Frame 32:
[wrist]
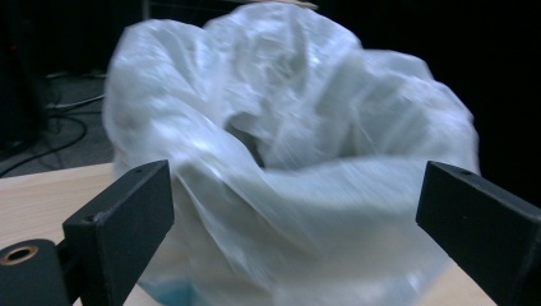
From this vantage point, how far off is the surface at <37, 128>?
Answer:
1.3 m.
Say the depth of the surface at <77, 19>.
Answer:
1.7 m.
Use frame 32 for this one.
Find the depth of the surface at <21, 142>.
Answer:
1.3 m.
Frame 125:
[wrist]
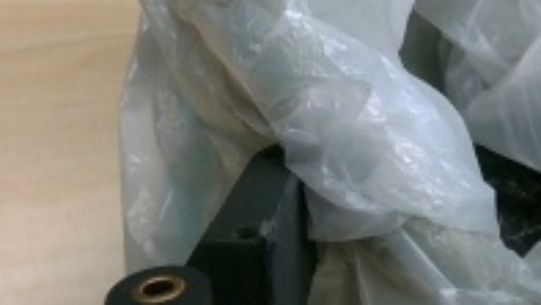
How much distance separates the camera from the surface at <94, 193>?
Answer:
0.3 m.
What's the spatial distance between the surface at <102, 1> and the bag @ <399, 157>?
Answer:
0.3 m.
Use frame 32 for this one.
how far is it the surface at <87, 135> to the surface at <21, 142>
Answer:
0.3 m.
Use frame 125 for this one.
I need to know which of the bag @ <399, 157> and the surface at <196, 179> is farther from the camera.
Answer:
The surface at <196, 179>.
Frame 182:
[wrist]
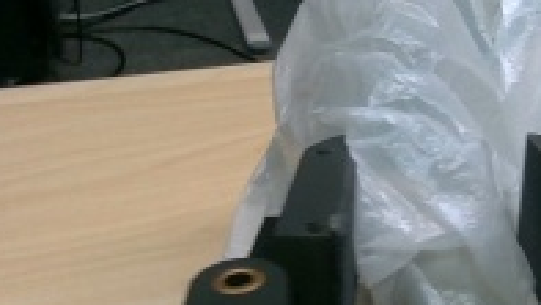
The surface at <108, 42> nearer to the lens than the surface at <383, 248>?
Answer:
No.
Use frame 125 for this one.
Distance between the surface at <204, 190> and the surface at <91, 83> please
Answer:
0.2 m.
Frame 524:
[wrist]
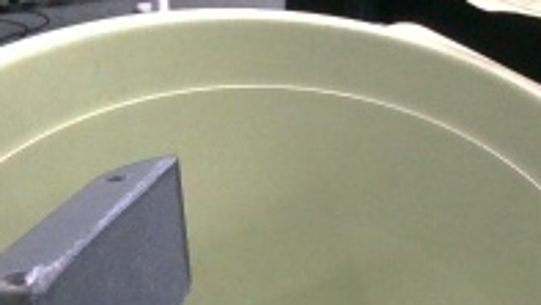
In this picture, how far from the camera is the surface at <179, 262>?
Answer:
0.1 m.
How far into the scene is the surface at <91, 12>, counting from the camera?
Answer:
2.4 m.
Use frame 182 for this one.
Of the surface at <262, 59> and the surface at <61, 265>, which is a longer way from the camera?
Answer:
The surface at <262, 59>.
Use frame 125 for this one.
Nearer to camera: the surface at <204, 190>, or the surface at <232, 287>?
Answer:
The surface at <232, 287>.
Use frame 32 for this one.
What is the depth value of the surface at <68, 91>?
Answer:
1.8 m.
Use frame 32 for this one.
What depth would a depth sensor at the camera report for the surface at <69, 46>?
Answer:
1.8 m.
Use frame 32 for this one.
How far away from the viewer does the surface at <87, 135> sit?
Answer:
1.5 m.
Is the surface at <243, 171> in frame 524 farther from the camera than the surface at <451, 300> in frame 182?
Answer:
Yes.
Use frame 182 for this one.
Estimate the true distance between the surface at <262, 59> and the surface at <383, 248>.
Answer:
1.8 m.
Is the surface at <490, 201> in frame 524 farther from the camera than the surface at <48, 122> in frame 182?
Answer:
No.
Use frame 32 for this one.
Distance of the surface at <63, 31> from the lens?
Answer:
1.7 m.
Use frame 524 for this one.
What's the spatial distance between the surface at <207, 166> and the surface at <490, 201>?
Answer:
0.1 m.
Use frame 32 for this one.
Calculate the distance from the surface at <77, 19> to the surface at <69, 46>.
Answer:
0.2 m.
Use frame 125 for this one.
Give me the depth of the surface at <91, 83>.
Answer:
0.3 m.
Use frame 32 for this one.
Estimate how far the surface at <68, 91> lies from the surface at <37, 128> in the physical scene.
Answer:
0.6 m.
